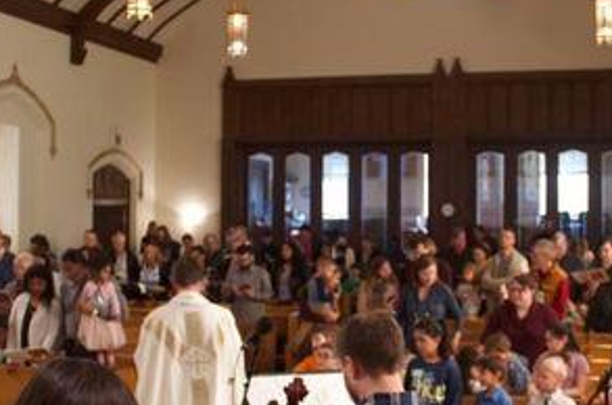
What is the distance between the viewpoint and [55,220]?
16.3 meters

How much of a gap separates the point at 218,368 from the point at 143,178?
13411 mm

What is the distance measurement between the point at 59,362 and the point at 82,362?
3 centimetres

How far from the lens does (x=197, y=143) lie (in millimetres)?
19624

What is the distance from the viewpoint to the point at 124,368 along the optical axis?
8390 millimetres

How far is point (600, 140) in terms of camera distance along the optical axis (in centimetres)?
1784

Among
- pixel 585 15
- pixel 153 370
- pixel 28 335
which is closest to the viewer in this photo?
pixel 153 370

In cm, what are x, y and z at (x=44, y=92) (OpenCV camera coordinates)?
(-405, -170, 1611)

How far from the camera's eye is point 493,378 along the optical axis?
628 centimetres

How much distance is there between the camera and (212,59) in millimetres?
19590

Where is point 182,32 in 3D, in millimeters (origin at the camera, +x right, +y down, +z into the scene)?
(-2348, -3246, 19774)

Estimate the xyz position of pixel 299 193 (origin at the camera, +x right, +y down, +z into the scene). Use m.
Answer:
(-0.12, -0.18, 19.34)

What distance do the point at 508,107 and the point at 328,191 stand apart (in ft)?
11.8

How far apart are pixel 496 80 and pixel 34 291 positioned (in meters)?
11.6

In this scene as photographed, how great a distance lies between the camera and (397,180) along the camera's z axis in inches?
741

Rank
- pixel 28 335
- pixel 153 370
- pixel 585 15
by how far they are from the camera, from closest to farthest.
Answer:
pixel 153 370 → pixel 28 335 → pixel 585 15

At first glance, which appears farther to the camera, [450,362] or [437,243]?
[437,243]

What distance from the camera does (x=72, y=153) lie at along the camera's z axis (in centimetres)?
1686

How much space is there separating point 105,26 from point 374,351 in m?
15.6

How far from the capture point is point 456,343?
8085 millimetres

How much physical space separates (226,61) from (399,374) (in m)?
17.0

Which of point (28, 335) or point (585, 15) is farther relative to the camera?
point (585, 15)
